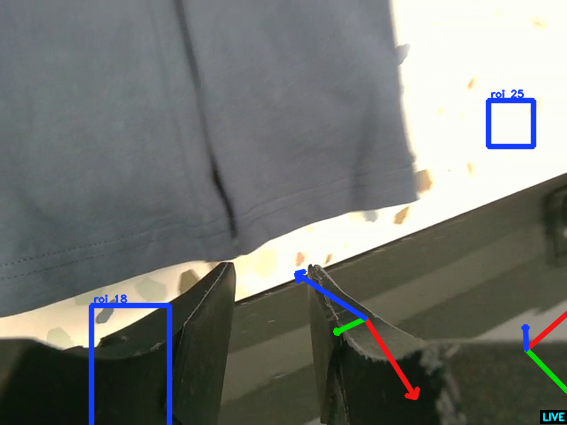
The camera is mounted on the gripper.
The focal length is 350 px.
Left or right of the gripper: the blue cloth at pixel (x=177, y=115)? Left
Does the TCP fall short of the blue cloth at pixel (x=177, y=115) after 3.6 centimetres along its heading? Yes
